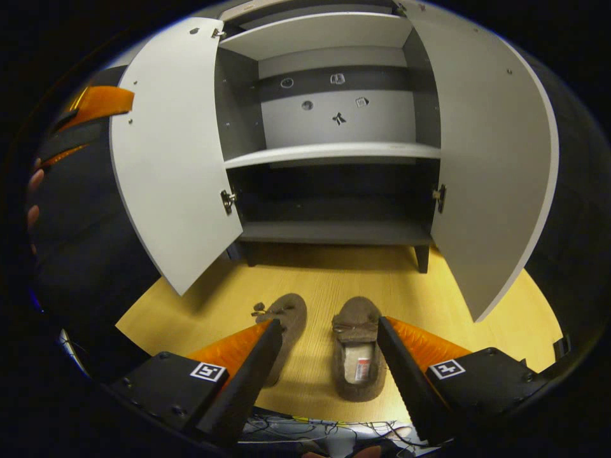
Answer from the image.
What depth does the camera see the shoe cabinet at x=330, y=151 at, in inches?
Measured from the camera, the shoe cabinet at x=330, y=151 is 13.7 inches away.
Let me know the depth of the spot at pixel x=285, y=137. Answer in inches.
Looking through the camera, the spot at pixel x=285, y=137 is about 24.8 inches away.
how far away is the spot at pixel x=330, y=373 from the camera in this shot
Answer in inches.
Measured from the camera, the spot at pixel x=330, y=373 is 10.3 inches away.
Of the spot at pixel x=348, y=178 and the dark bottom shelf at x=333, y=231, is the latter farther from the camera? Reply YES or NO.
NO
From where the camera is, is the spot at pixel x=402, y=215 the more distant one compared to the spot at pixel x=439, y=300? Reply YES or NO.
YES
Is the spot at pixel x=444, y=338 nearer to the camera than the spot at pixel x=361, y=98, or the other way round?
Between the spot at pixel x=361, y=98 and the spot at pixel x=444, y=338, the lens is nearest to the spot at pixel x=444, y=338.
